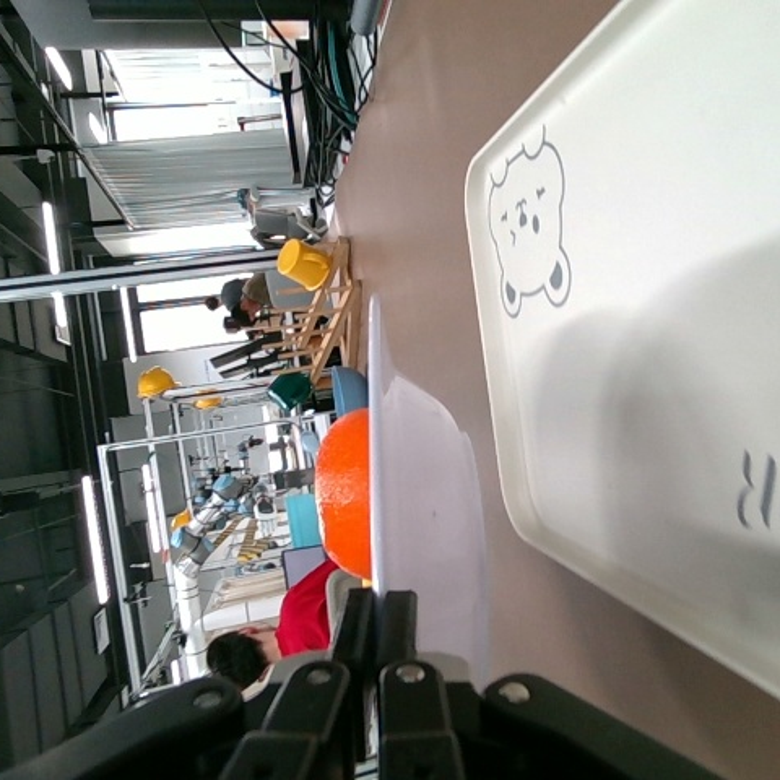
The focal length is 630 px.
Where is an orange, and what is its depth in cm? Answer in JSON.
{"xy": [342, 463], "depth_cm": 22.5}
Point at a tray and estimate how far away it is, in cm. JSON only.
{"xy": [702, 218], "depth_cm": 23.9}
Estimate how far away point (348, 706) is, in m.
0.114
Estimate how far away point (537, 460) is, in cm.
42.1
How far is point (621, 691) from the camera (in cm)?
36.2
